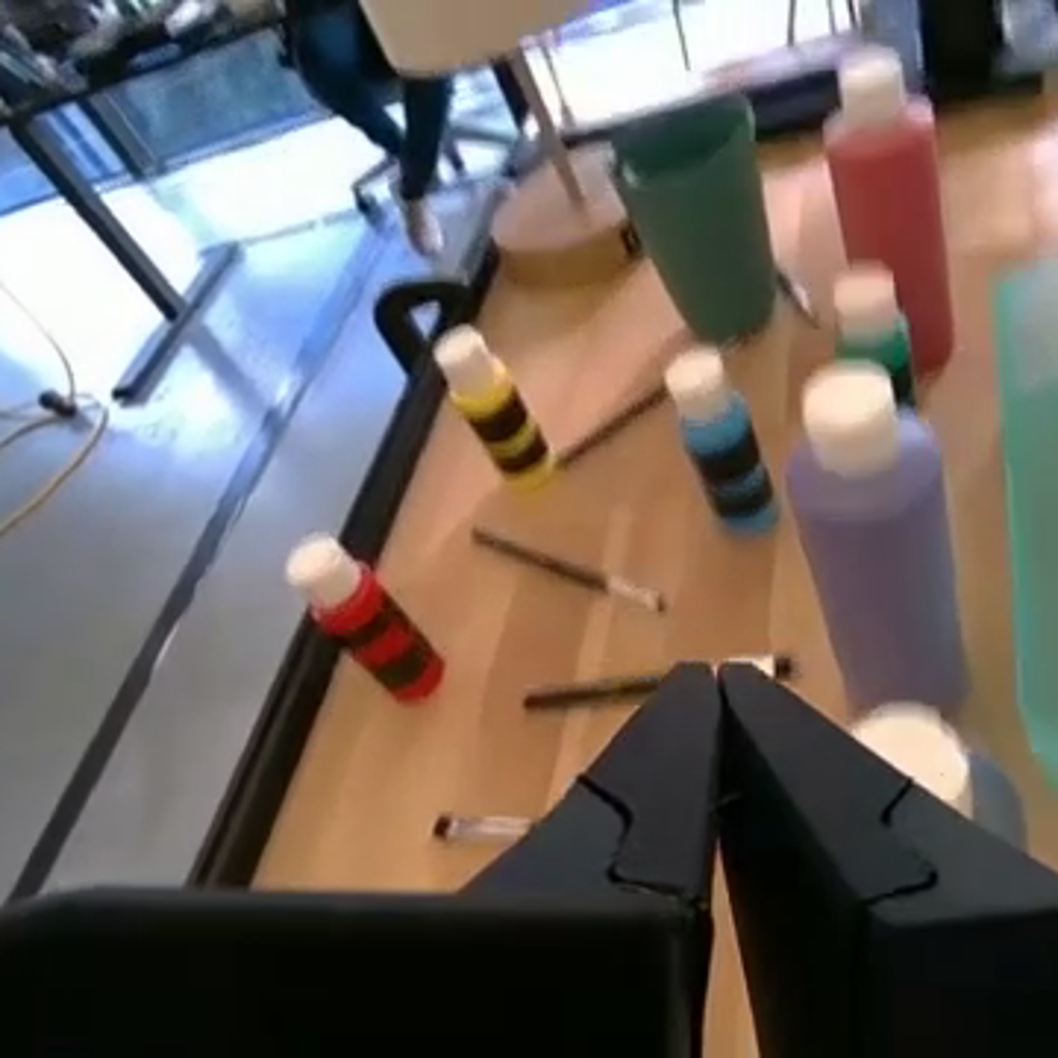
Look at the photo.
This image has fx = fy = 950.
A grasp on the green cup requires a jaw opening of about 3 in.
Along its longest axis, the green cup measures 5 in.
Measured in 3D, the distance from the small green bottle at (868, 339) to the green cup at (686, 174) is 6 in.
